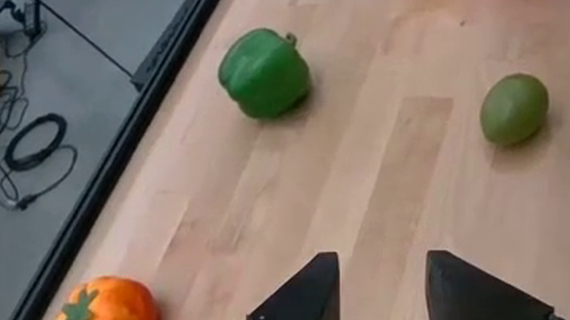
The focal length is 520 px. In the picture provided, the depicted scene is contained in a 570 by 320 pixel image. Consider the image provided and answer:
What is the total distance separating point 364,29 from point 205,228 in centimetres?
26.9

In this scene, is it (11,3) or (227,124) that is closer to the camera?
(227,124)

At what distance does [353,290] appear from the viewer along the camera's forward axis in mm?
402

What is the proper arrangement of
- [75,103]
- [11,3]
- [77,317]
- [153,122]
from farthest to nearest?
[11,3] → [75,103] → [153,122] → [77,317]

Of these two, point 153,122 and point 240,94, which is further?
point 153,122

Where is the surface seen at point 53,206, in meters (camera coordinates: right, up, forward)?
(-0.874, -0.181, 2.021)

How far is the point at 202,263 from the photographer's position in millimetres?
482

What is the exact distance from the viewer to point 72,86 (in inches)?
95.57

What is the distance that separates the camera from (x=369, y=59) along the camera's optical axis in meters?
0.531

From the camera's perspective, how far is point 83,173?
205.4cm

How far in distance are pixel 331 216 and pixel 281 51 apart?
0.166m

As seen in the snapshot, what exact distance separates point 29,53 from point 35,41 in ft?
0.256

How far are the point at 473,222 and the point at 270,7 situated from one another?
389 millimetres

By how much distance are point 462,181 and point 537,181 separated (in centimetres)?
5.7

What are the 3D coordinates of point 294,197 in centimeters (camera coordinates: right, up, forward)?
(1.0, -3.5, 47.8)

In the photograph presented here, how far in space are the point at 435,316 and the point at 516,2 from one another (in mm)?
476

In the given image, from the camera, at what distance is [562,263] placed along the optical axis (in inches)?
13.49

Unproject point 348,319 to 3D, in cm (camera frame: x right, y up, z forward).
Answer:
(5.0, -12.4, 39.1)

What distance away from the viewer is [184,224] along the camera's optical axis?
51.8 cm

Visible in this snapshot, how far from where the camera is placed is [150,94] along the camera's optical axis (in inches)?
24.90

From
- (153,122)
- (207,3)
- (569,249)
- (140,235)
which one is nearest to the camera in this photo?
(569,249)

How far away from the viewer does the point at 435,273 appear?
0.093m

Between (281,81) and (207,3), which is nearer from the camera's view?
(281,81)
